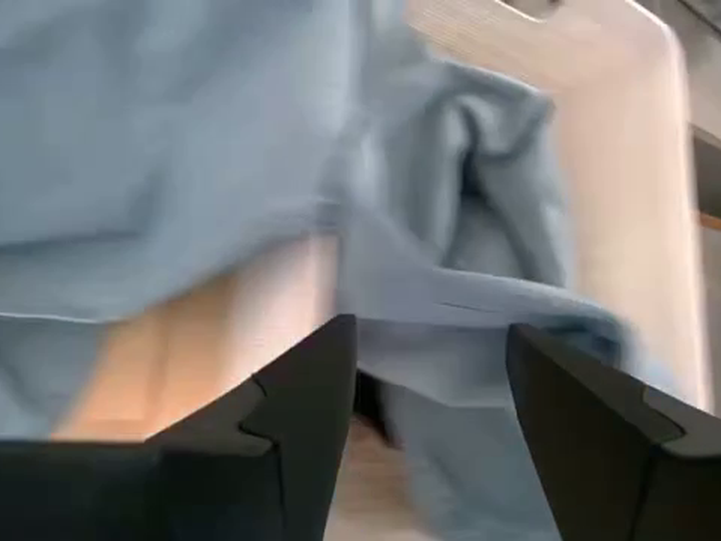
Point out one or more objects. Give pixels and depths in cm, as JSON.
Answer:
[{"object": "cloth", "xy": [131, 151], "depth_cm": 30.8}]

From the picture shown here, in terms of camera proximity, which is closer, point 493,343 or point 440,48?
point 493,343

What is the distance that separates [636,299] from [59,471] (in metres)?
0.43

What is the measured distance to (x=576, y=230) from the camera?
0.44 meters

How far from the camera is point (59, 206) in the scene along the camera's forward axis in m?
0.31

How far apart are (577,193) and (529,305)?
0.31 metres

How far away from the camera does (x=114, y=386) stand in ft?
1.16

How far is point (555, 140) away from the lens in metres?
0.46

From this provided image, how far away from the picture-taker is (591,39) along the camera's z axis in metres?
0.38

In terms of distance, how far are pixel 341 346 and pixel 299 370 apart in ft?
0.05

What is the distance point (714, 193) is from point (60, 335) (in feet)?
9.24

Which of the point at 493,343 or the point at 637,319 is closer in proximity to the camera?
the point at 493,343

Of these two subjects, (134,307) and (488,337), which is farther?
(134,307)

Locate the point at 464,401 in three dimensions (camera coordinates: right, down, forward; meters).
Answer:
(0.042, 0.053, 0.192)

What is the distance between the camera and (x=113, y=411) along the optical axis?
349 mm

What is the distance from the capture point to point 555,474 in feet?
0.27

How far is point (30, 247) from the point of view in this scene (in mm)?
325

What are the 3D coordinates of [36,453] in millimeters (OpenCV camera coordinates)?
(-24, 13, 37)
